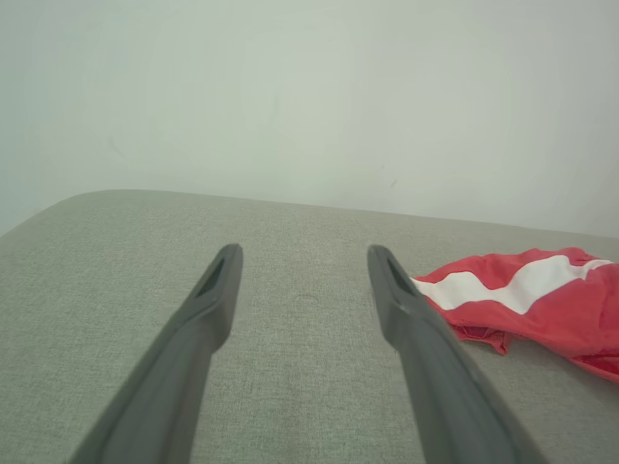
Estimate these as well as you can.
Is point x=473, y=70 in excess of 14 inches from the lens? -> Yep.
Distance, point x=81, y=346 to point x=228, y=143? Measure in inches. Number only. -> 19
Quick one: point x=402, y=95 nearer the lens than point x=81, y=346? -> Nope.
